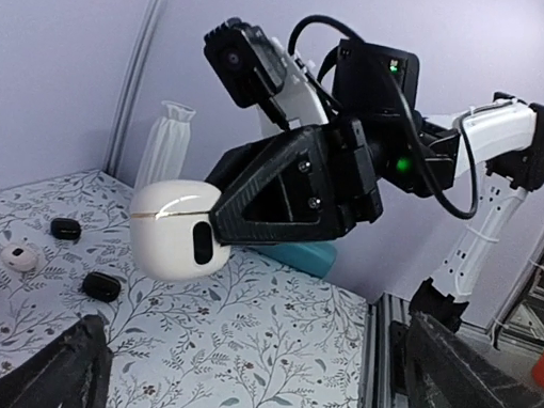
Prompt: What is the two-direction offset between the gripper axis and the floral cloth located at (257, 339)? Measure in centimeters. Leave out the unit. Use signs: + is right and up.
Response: 0.1, -36.3

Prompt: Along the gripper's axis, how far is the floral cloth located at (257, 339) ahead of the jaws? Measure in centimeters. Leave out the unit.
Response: 26.0

